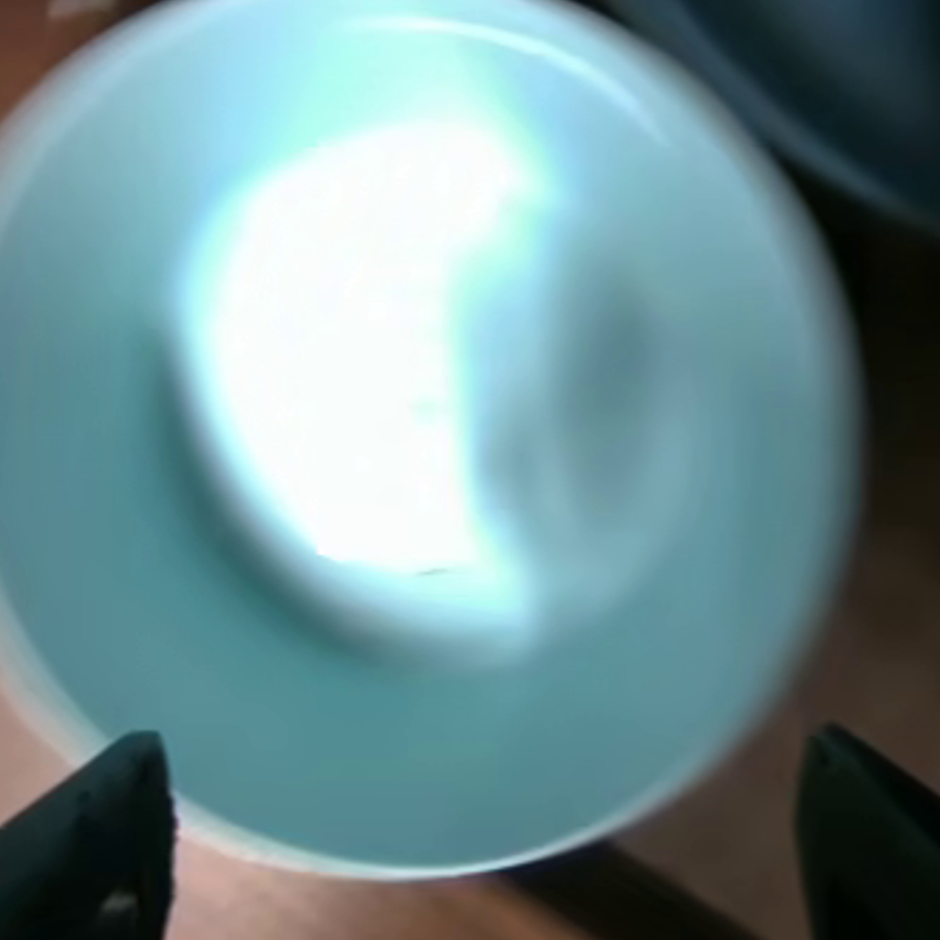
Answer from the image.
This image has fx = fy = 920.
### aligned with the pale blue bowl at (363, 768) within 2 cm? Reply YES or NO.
NO.

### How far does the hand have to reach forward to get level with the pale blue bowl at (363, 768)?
43 mm.

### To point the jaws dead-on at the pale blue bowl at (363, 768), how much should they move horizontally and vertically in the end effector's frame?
21 mm to the left, then 34 mm down.

